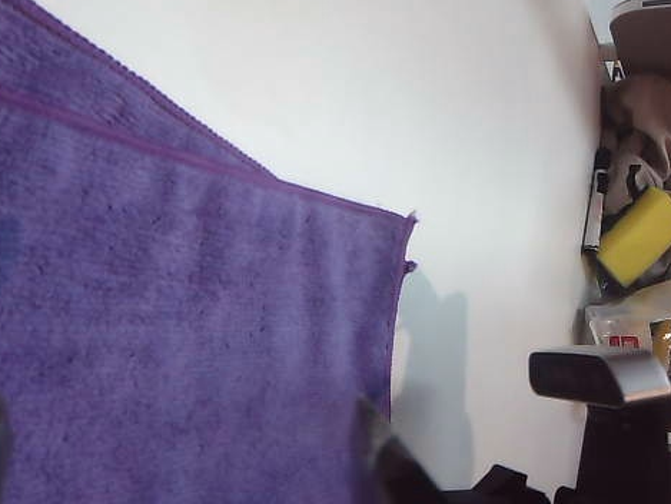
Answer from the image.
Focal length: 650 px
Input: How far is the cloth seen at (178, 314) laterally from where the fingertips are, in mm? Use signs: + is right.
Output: -14
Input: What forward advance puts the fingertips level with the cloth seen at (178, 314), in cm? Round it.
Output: 10
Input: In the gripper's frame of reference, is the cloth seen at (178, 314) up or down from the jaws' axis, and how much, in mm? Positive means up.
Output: -72
